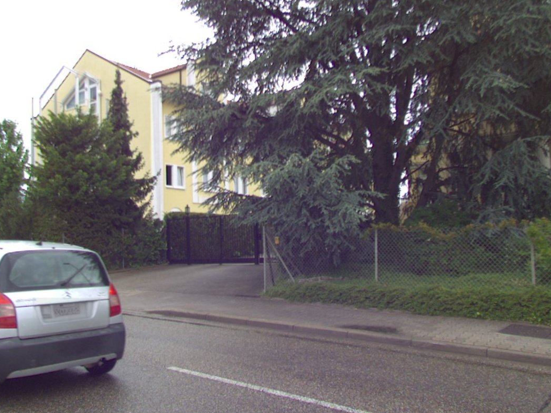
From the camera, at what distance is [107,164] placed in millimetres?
17895

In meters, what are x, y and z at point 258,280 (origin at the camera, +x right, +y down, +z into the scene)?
(-0.52, 2.07, 15.01)

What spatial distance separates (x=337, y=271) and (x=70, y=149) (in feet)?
33.4

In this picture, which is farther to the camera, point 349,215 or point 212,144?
point 212,144

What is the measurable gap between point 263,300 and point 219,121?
4.15 metres

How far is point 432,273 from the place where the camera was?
12390 millimetres

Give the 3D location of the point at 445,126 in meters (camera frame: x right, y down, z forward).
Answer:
(3.42, -1.57, 11.10)

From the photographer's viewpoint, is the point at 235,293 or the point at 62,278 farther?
the point at 235,293

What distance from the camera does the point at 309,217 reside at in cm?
1129

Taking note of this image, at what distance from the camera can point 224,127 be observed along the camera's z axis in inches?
490

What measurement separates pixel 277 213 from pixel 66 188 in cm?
803

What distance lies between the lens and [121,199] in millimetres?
18951

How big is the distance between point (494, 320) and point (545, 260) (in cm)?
147

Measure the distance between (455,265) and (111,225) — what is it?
12.0 meters

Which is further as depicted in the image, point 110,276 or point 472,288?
point 472,288

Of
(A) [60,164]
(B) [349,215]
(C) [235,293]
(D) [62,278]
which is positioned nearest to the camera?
(D) [62,278]

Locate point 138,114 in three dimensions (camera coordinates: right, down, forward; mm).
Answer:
(-9023, -5874, 33666)

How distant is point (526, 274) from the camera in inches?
478

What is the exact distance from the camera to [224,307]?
36.4 ft

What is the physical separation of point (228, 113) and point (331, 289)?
14.7ft

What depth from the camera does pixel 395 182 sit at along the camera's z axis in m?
15.4

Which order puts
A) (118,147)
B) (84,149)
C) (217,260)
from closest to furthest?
(84,149)
(118,147)
(217,260)

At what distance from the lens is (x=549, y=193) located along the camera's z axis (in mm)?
13629
